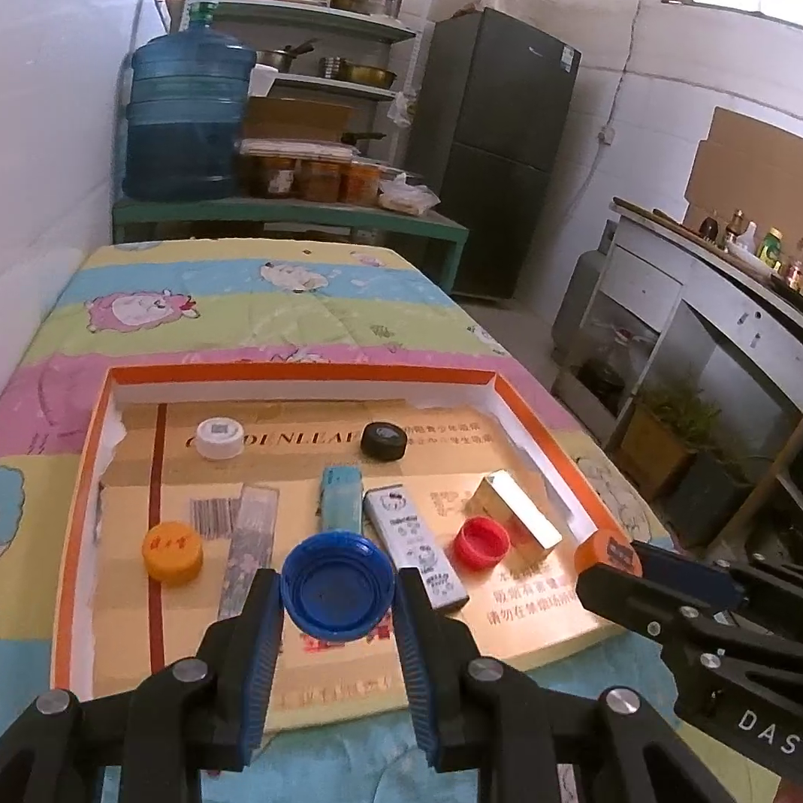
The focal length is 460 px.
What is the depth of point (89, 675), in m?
0.159
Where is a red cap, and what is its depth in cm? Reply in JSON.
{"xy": [480, 546], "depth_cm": 25.1}
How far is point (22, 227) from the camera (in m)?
0.317
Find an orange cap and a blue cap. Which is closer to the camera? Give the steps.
Orange cap: pixel (171, 549), depth ≈ 20.3 cm
Blue cap: pixel (338, 580), depth ≈ 12.5 cm
Depths: 12.5 < 20.3
Closer: blue cap
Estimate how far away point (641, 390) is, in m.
1.174
